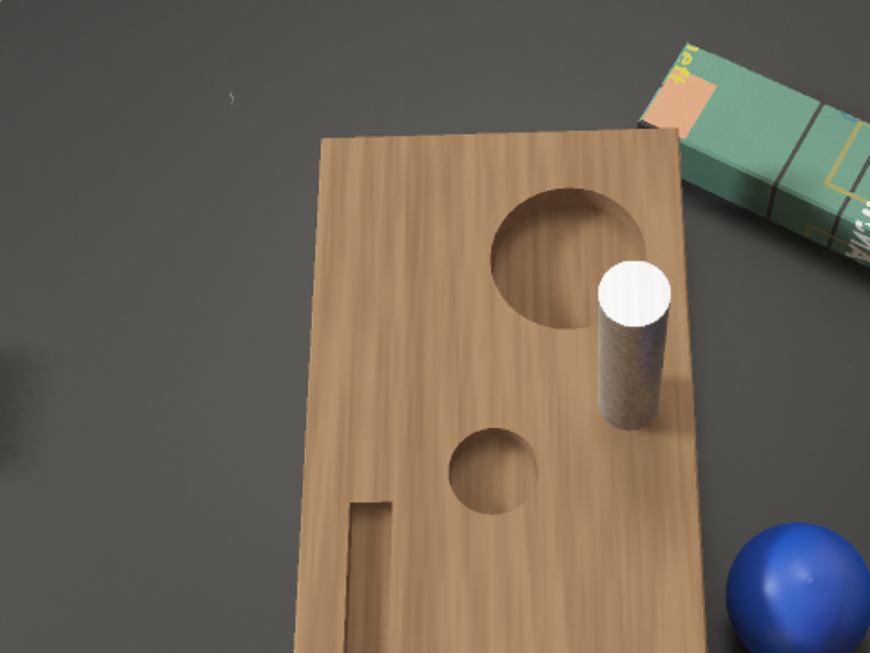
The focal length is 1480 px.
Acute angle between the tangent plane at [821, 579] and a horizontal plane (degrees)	10
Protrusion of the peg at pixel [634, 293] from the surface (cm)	5.7
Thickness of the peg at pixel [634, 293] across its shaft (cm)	1.3
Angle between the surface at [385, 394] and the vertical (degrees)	90
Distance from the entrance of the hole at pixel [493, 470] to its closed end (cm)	0.6
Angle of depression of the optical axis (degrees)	66
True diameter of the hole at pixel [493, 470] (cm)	1.9
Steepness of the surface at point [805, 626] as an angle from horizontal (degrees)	36
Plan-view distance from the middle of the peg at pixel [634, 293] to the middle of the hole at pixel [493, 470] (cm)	3.3
